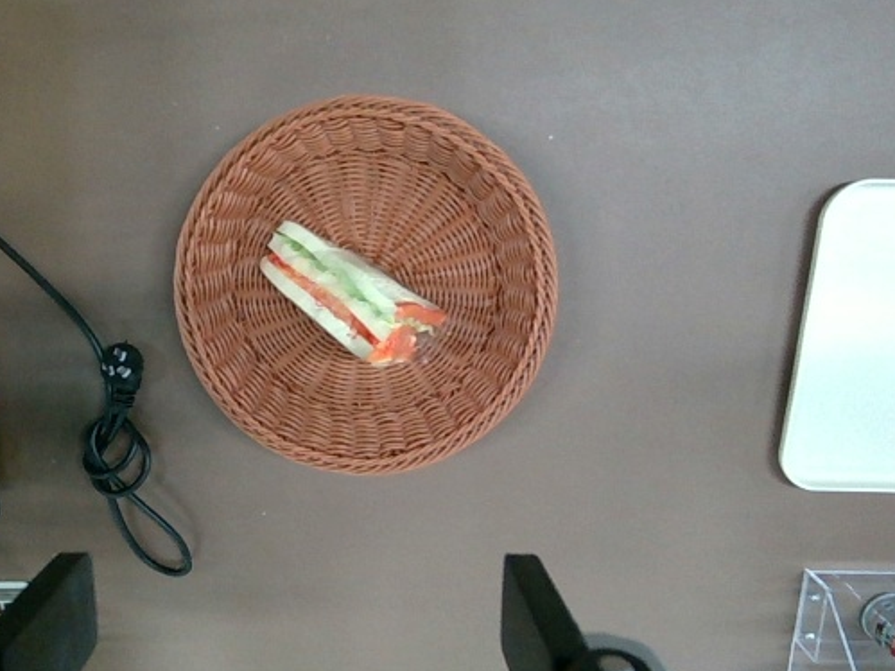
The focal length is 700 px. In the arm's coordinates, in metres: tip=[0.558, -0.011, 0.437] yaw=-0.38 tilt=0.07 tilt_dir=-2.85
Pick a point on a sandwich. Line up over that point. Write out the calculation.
Sandwich: at (377, 320)
Where the gripper would land: (361, 321)
Offset right in the picture ~ 0.011 m
Offset up in the picture ~ 0.002 m
Picture right, in the arm's axes = (cos(yaw), sin(yaw)) = (cos(-0.38), sin(-0.38)) = (0.929, -0.371)
Picture up, in the arm's axes = (-sin(yaw), cos(yaw)) = (0.371, 0.929)
Move = offset right * picture right + offset up * picture up = 0.011 * (0.929, -0.371) + 0.002 * (0.371, 0.929) = (0.011, -0.002) m
New position = tip + move = (0.558, -0.011) + (0.011, -0.002) = (0.569, -0.013) m
Length of the move = sqrt(0.011**2 + (-0.002)**2) = 0.011 m
Already lined up (within 0.02 m)? 0.011 < 0.02, so yes
